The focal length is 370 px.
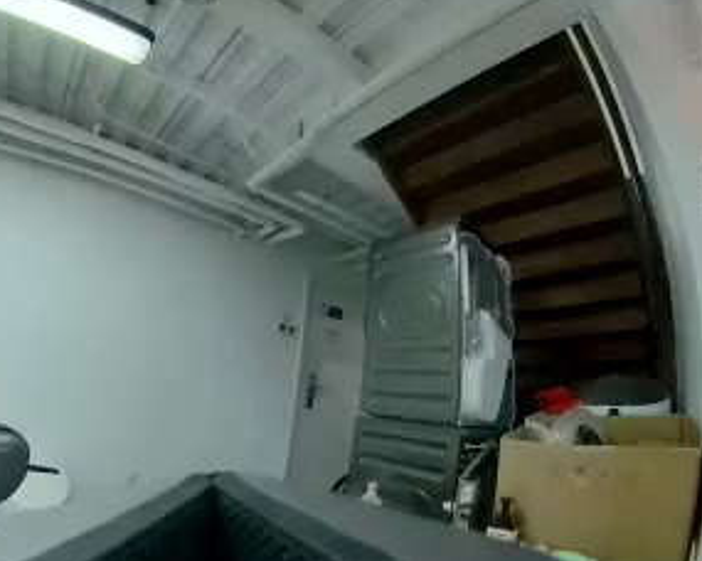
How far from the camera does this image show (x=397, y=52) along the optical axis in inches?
69.10

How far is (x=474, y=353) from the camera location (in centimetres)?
154.4

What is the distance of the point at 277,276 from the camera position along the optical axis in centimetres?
328.6

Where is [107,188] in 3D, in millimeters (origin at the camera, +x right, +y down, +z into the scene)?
(-1709, -702, 2241)

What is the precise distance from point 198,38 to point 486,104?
1513 mm

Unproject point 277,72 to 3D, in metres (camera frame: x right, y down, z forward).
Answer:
(-0.347, -1.169, 1.921)

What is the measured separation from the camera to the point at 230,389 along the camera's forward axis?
2756 millimetres

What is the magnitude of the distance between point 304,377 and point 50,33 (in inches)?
126.84

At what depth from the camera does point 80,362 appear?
192.2 centimetres

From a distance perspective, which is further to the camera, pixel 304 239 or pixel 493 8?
pixel 304 239

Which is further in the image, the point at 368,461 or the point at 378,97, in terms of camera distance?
the point at 378,97

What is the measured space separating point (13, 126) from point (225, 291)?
197.5 centimetres

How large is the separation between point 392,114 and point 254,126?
857mm

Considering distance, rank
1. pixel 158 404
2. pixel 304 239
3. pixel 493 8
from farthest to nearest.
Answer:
1. pixel 304 239
2. pixel 158 404
3. pixel 493 8

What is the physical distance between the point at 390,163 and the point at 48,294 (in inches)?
93.96

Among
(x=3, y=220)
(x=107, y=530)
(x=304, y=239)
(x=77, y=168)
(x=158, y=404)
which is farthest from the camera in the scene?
(x=304, y=239)

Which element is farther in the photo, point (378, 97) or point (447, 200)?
point (447, 200)

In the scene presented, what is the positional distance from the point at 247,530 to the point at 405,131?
2.341m

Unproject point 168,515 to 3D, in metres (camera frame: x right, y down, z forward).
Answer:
(-0.038, 0.056, 0.070)

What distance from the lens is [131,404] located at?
2.143 metres

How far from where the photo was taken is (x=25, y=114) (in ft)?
5.056

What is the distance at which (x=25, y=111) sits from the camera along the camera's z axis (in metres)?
1.541

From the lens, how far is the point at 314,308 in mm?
3544
